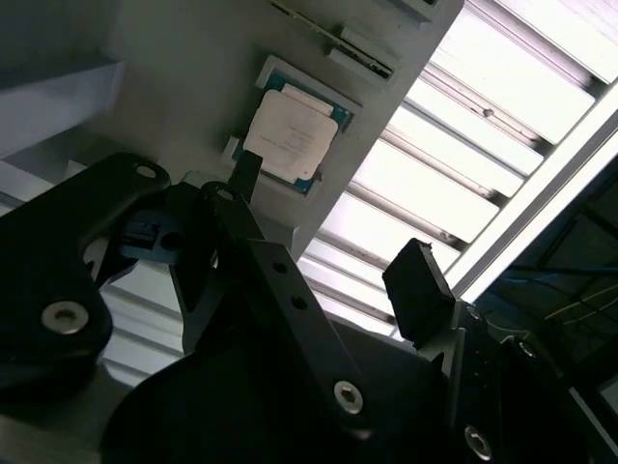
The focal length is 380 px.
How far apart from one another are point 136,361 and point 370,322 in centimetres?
20.0

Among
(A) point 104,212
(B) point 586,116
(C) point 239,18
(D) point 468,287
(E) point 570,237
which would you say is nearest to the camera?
(A) point 104,212

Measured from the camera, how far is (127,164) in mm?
98

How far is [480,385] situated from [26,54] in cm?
25.7

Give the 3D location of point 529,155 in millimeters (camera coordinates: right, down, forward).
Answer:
(137, -46, 234)

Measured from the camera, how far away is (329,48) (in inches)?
7.84

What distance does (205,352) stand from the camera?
0.070m

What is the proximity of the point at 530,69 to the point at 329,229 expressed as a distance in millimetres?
149

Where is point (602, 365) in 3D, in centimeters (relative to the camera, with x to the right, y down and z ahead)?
(93.8, 43.3, 120.4)

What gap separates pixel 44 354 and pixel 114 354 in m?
0.308

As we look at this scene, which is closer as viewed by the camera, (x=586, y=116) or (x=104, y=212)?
(x=104, y=212)

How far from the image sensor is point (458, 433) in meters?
0.067

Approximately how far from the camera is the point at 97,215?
79 mm

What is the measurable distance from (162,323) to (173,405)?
0.266m

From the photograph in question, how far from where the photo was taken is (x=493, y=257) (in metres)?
0.269

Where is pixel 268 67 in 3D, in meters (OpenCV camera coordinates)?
(-0.020, -0.083, 0.193)

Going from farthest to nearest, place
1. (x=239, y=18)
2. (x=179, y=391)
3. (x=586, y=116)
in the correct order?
(x=586, y=116) → (x=239, y=18) → (x=179, y=391)

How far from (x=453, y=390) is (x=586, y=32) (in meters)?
0.220

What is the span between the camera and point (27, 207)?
7.3cm

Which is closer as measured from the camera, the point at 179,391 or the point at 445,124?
the point at 179,391

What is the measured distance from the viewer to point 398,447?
0.066m

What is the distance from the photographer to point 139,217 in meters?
0.095
